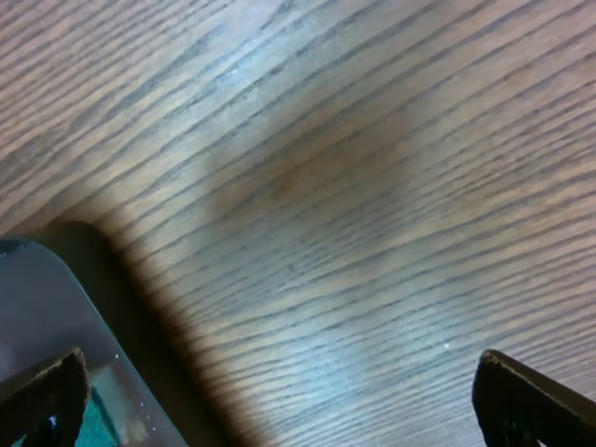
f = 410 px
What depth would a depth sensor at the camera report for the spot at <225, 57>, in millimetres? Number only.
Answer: 171
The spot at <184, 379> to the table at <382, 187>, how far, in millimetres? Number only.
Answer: 145
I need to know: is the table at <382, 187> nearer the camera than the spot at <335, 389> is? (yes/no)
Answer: Yes
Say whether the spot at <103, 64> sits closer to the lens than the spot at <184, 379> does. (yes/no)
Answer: Yes
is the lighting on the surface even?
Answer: no, there are brighter glare patches and a soft darker shadow across it.
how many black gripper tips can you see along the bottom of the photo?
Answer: there are two of them, one on each side.
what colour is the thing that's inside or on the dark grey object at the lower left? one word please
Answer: teal
